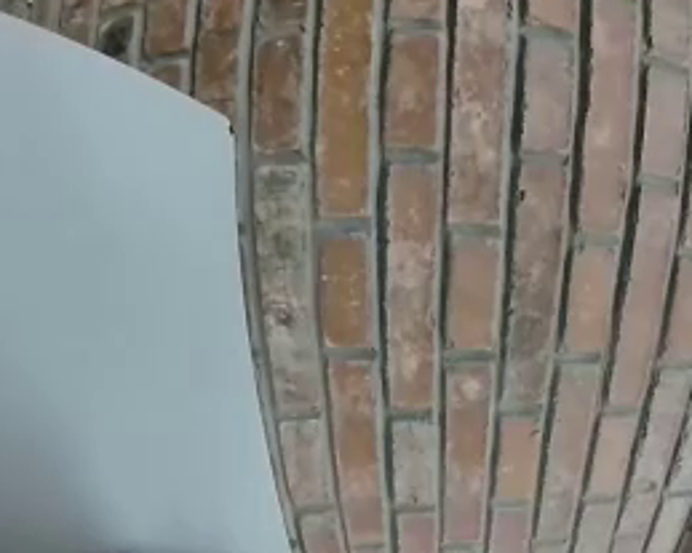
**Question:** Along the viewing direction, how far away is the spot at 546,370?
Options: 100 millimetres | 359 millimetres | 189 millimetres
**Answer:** 359 millimetres

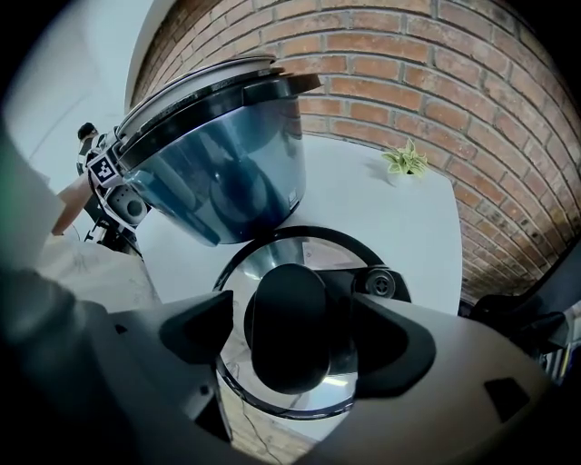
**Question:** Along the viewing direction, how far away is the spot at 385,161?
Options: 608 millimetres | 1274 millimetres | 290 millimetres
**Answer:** 290 millimetres

